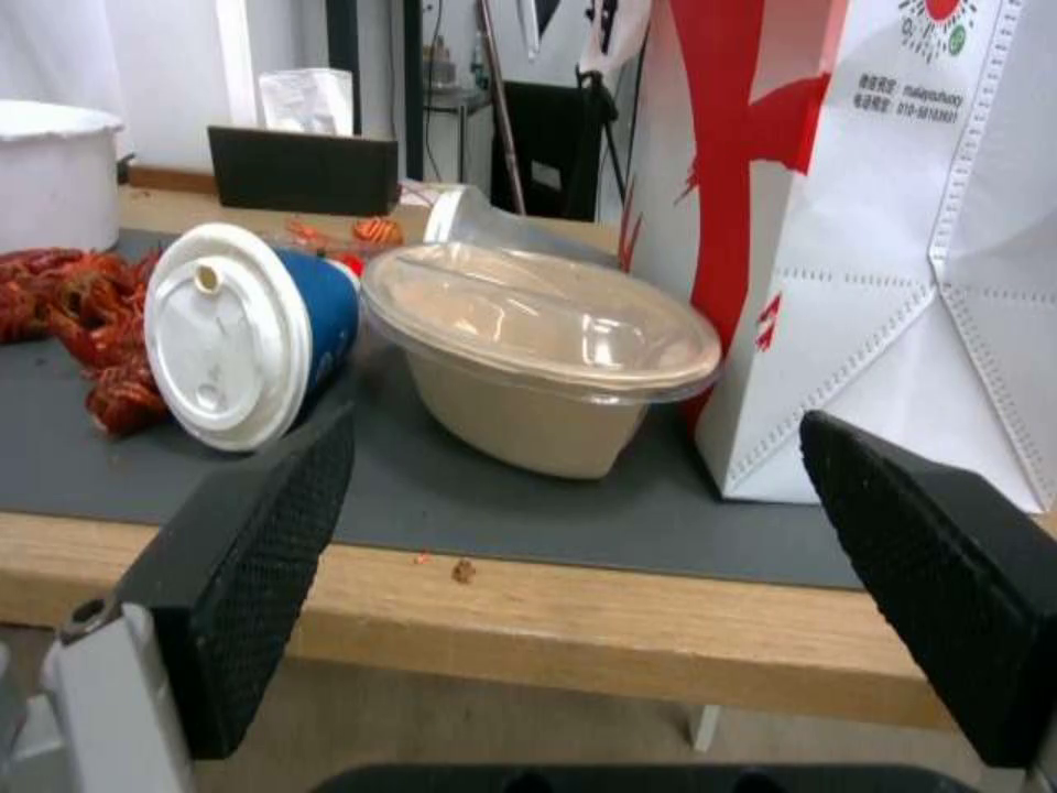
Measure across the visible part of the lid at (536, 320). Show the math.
Real size: about 19.5 cm
Edge pixels: (363, 282), (719, 361)
Size in the image = sqrt((719 - 363)^2 + (361 - 282)^2) = 365 px
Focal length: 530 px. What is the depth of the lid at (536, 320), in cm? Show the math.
Distance = focal length * real size / size in the image = 530 * 19.5 / 365 = 28.3 cm
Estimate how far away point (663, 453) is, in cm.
32.2
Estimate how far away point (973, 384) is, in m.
0.276
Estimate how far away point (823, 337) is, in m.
0.259
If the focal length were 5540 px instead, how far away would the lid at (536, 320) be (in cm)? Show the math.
Distance = focal length * real size / size in the image = 5540 * 19.5 / 365 = 296.0 cm
